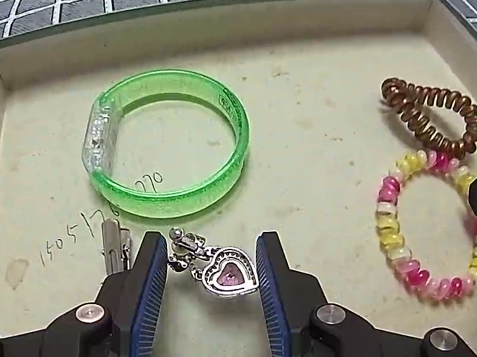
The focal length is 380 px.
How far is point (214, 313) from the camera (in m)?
0.13
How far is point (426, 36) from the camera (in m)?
0.23
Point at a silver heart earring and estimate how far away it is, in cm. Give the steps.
Location: (229, 272)
Edge pixels: (204, 287), (218, 245)
Size in pixels = √((218 - 204)² + (287 - 245)²) = 44 px
True size ≈ 1.5 cm
Depth = focal length · true size / size in pixels = 380 · 1.5 / 44 = 13.0 cm
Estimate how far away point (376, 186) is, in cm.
15.8
